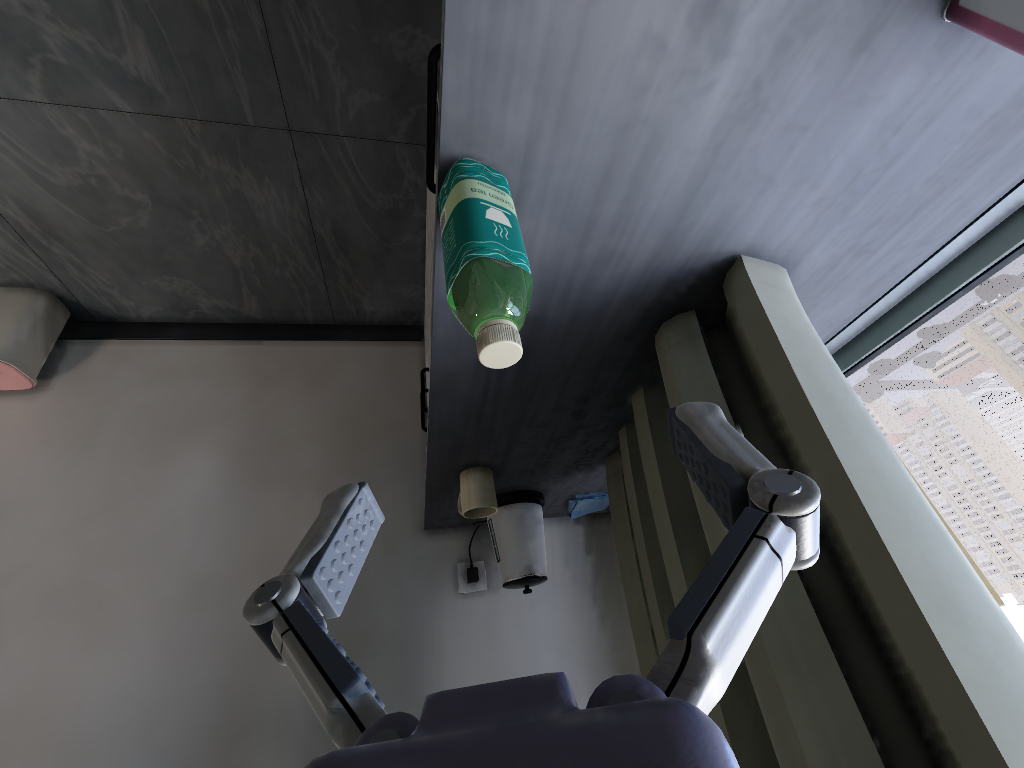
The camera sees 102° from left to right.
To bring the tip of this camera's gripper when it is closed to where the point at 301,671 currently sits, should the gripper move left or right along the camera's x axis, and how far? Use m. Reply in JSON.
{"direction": "left", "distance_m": 0.040}

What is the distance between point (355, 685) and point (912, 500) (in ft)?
1.531

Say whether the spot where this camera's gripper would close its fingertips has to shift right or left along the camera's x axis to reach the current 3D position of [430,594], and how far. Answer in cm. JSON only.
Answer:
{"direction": "left", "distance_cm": 23.6}

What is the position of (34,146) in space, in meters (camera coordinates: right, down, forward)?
(-1.185, -0.589, 1.033)

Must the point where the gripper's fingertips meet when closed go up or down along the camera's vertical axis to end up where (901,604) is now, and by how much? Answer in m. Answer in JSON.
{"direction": "down", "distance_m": 0.138}

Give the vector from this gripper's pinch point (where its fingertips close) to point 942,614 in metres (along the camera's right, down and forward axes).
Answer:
(0.301, 0.137, 0.165)

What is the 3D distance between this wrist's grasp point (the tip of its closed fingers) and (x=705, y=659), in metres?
0.073

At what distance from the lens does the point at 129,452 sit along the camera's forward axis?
1.271 metres

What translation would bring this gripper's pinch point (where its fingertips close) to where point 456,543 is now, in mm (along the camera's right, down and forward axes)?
(-174, 471, 1166)

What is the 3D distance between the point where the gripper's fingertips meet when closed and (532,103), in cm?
33.7

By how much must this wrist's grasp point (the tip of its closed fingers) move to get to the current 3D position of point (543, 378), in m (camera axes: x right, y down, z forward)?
(0.051, -0.034, 0.561)

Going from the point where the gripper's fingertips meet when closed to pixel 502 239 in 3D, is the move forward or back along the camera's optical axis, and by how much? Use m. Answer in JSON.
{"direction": "forward", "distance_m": 0.187}

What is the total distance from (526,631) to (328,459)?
31.99 inches

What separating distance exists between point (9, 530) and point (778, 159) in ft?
6.071

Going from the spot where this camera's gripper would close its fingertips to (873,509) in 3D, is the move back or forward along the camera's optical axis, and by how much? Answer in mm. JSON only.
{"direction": "forward", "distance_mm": 206}

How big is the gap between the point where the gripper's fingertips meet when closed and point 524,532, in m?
1.008

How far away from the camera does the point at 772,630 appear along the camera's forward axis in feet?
1.243

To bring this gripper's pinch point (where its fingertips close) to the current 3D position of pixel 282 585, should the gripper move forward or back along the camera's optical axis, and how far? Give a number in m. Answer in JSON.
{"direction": "back", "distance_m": 0.033}

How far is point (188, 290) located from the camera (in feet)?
4.743

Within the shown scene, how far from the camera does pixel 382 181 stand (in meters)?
1.233
